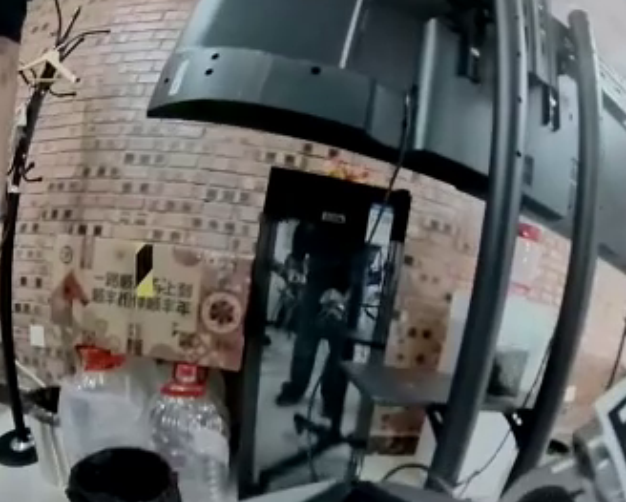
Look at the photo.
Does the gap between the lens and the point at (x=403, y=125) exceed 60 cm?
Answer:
no
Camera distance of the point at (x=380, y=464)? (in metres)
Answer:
0.997 m
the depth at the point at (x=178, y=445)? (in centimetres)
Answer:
59.2 cm
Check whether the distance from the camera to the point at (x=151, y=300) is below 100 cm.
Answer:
yes
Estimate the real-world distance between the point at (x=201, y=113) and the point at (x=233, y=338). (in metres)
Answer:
0.498 m
